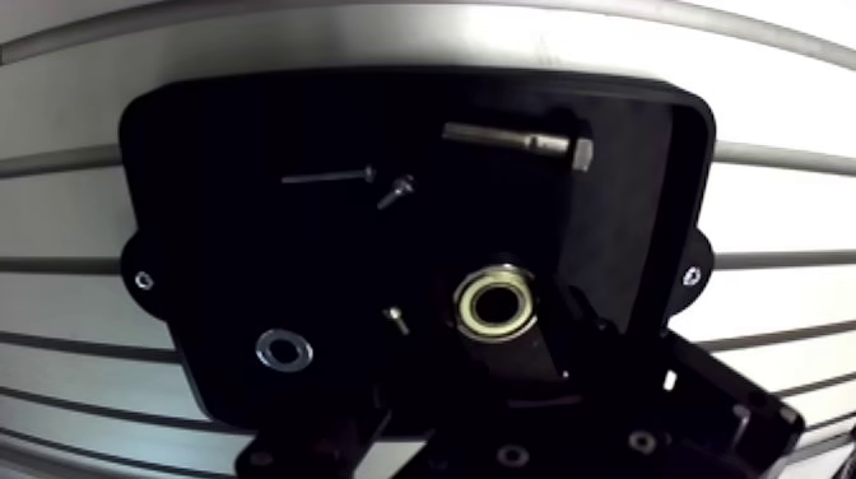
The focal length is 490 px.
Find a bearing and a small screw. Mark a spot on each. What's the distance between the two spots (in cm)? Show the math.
Bearing: pixel (497, 305), depth ≈ 18.1 cm
Small screw: pixel (394, 191), depth ≈ 15.8 cm
Difference across the image ≈ 5.5 cm
Depth difference = 18.1 - 15.8 = 2.3 cm
Straight-line distance = √(difference across the image² + depth difference²) = √(5.5² + 2.3²) = 6.0 cm
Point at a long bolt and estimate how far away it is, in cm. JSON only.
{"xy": [516, 139], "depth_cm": 14.5}
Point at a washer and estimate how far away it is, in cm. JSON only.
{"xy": [283, 349], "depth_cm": 19.6}
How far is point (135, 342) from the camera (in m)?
0.205
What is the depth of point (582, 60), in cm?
14.6
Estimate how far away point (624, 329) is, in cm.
19.3
